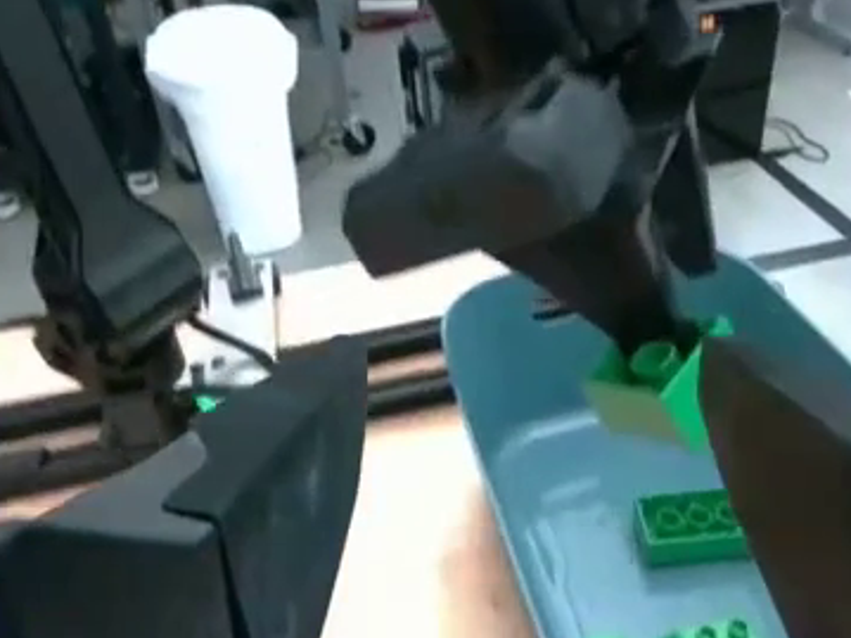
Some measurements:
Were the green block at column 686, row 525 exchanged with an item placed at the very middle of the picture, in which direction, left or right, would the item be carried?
Right
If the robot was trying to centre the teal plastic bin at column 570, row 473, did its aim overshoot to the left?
Yes
